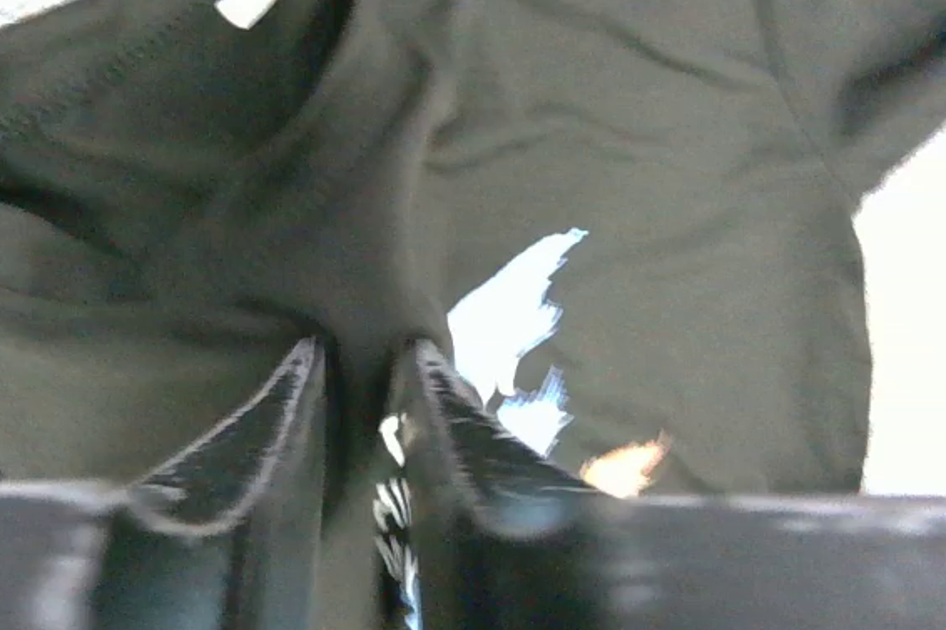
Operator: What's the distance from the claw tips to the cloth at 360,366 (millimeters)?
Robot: About 25 mm.
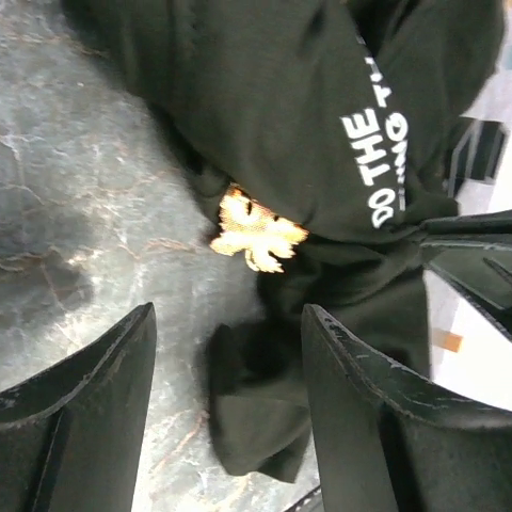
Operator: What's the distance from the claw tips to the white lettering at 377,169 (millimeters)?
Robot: About 93 mm.
